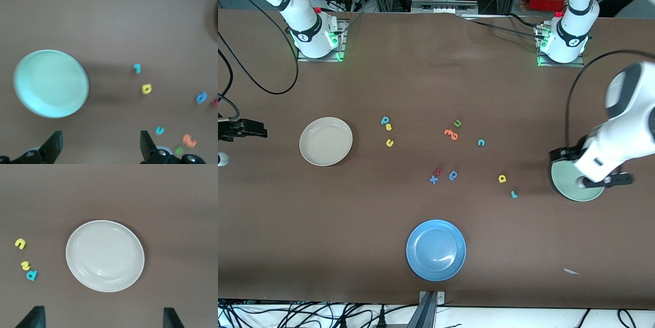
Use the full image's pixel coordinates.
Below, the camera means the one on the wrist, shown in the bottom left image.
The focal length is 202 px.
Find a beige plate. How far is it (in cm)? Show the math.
Position in the image: (105, 256)
Opposite edges: (77, 228), (133, 284)
Apparent size = √((133 − 77)² + (284 − 228)²) = 79 px
True size ≈ 19.9 cm
Distance = focal length × true size / apparent size = 202 × 19.9 / 79 = 50.9 cm
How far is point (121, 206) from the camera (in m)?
0.473
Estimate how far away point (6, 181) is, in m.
0.486
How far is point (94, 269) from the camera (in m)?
0.538
